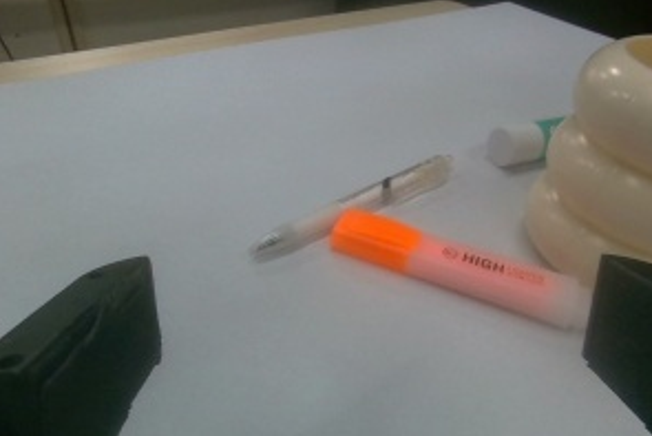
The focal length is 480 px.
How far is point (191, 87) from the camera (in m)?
0.364
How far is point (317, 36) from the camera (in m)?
0.465
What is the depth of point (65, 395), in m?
0.063
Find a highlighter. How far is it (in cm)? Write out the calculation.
Location: (531, 291)
Endpoints: (455, 289), (469, 247)
Size in pixels = sqrt((469 - 455)^2 + (289 - 247)^2) = 44 px
Actual size: about 2.1 cm
Distance from the camera = focal length * actual size / size in pixels = 480 * 2.1 / 44 = 22.9 cm
